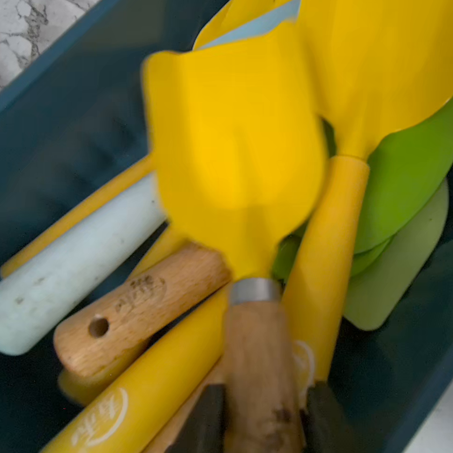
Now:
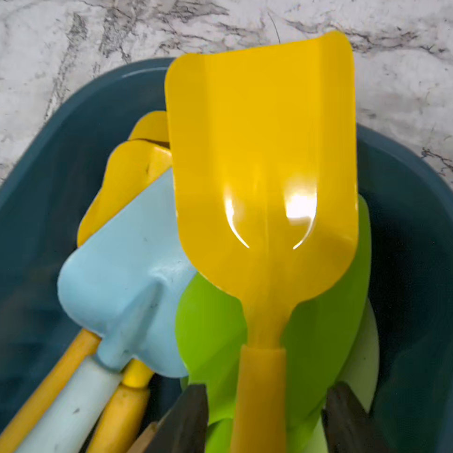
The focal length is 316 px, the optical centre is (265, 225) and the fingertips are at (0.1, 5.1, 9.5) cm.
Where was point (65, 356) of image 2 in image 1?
[145, 159]
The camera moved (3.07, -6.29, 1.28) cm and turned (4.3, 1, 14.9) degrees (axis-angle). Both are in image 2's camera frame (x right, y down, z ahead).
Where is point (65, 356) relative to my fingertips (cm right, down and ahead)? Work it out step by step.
Match in image 1: (145, 159)
Lens distortion: small, but non-square pixels can throw off triangulation
Estimated depth ≈ 13.4 cm
Right of the camera ≈ -8.5 cm
Down from the camera ≈ 5.2 cm
From the fingertips = (right, down, depth) - fingertips = (-8.5, 5.2, 13.4) - (0.1, 5.1, 9.5) = (-8.6, 0.1, 3.9) cm
Is that point where the fingertips would close? no
